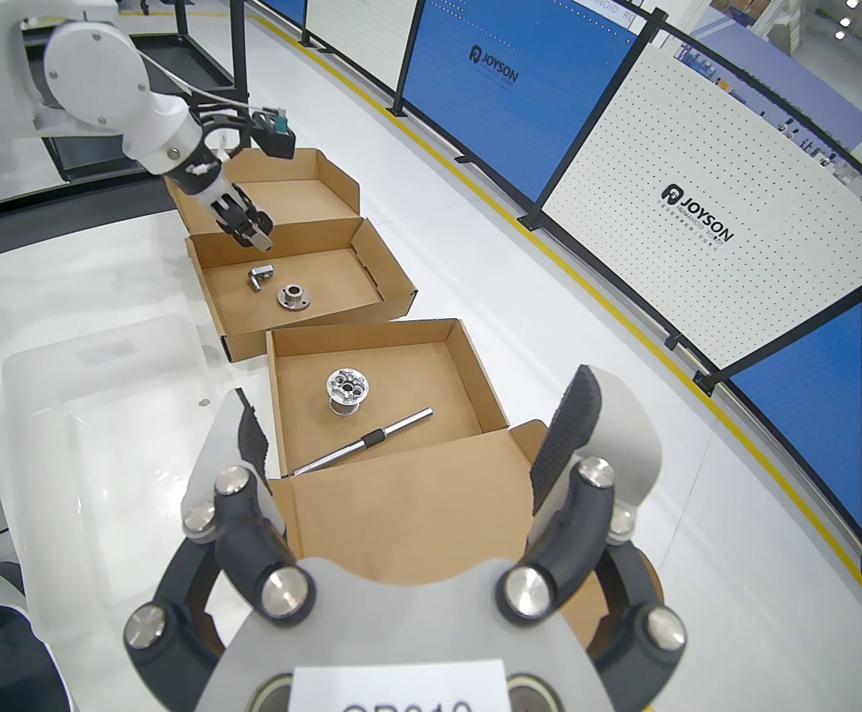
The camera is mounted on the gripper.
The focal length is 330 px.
- Is the bracket neither right of the centre nor in the exact middle of the photo?
- Yes.
- Looking from the bottom of the picture upward, is the hub seen earlier than the bracket?
- Yes.
- Suppose the bracket and a cup placed at the exact middle of the image trade positions. Which way does the cup travel, right or left?
- Left.
- If paint floods the photo upward from the bottom, does the bracket stay clear of it longer than the hub?
- Yes.
